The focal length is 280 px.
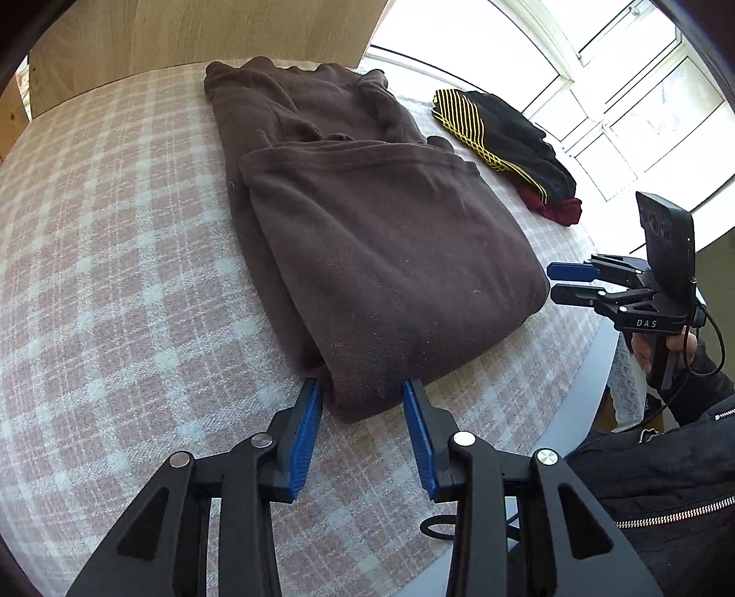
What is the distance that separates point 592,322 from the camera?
0.358 m

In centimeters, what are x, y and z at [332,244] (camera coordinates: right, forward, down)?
(-1.6, 14.4, -3.5)

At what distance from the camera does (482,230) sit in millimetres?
189

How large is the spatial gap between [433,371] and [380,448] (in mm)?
58

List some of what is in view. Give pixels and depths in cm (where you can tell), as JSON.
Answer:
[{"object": "brown fleece garment", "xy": [381, 253], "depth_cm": 15.3}, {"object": "wooden board", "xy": [183, 32]}, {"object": "pink checked cover", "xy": [115, 275]}]

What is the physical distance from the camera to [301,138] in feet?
0.628

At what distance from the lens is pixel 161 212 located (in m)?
0.148

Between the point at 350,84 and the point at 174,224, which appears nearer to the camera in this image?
the point at 174,224

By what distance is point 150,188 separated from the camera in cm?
14.9

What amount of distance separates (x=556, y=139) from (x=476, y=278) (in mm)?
1897

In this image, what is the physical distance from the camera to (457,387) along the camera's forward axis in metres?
0.194

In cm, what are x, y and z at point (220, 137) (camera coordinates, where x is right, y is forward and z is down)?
(-12.3, 18.6, -14.8)

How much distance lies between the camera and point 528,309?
0.190 metres

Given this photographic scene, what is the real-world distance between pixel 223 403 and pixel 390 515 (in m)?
0.117

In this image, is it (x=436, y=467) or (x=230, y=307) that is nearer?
(x=436, y=467)

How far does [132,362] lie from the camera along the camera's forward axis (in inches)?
4.45

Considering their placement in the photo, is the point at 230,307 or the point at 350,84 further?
the point at 350,84

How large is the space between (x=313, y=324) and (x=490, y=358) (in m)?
0.159
